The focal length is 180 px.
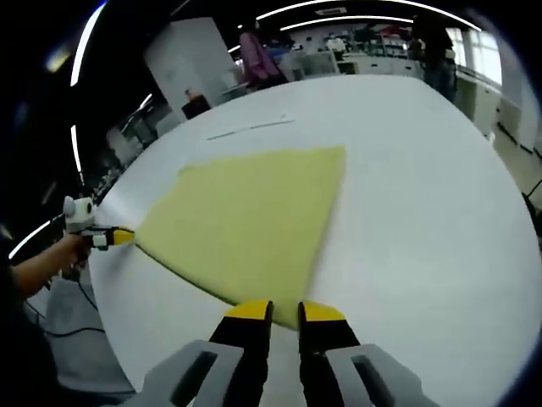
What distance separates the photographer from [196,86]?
6.567 ft

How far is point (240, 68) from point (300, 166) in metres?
2.735

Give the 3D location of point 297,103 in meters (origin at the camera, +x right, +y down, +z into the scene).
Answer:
(0.047, -0.326, 0.439)

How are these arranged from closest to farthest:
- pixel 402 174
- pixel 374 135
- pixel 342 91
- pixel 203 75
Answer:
1. pixel 402 174
2. pixel 374 135
3. pixel 342 91
4. pixel 203 75

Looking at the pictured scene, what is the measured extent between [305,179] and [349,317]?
156mm

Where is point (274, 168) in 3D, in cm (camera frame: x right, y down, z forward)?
(-0.9, -6.9, 24.5)

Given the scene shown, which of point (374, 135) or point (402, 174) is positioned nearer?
point (402, 174)

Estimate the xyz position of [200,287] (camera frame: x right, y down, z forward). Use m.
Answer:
(-0.086, 0.074, 0.167)

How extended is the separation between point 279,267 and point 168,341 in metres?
0.153

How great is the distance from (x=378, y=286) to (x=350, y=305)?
0.026 metres

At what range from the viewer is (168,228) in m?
0.252

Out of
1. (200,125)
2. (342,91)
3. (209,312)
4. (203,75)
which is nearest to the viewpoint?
(209,312)

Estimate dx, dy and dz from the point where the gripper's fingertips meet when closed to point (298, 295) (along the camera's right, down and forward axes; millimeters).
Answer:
(2, 5, 3)

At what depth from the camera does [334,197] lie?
0.603ft

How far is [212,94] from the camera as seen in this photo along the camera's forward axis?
2.239 metres

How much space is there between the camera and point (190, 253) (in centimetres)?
19.9

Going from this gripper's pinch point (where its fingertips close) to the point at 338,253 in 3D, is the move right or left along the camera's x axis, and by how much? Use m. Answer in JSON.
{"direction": "right", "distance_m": 0.037}

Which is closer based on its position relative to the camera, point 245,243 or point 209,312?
point 209,312

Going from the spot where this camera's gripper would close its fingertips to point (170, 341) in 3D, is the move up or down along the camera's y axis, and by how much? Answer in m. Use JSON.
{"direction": "down", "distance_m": 0.077}

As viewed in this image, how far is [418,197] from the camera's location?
0.479 ft

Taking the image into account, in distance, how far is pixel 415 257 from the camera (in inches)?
4.54

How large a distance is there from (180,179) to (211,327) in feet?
1.107

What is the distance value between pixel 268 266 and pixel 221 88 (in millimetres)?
3242

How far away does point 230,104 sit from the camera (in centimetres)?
83.0

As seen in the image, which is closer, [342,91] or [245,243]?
[245,243]

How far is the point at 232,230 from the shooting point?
0.650ft

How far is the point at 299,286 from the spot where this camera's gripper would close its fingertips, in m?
0.008
